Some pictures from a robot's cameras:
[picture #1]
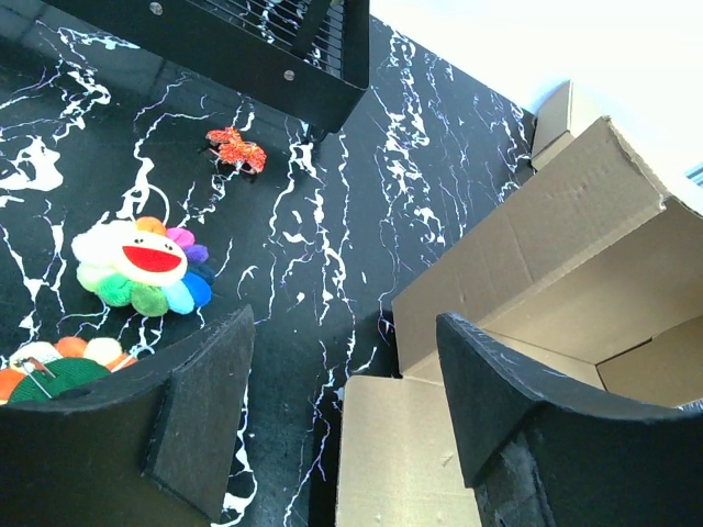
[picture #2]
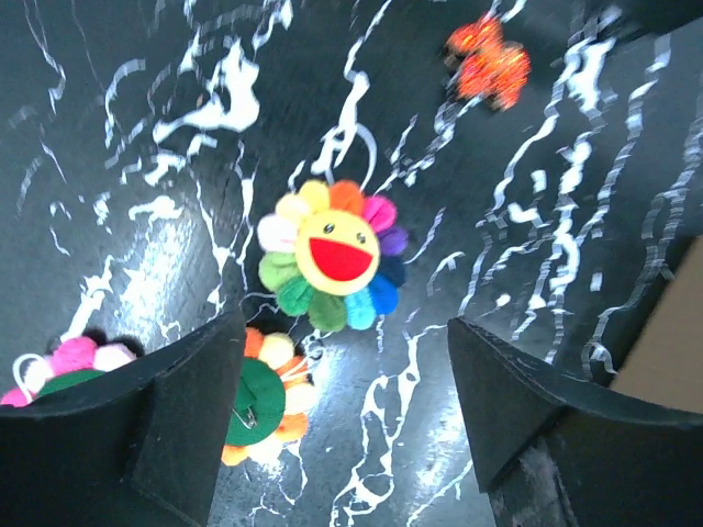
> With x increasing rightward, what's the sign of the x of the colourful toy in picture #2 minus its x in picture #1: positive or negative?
positive
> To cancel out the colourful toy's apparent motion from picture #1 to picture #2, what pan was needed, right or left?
right
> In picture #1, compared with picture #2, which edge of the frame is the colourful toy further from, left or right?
right
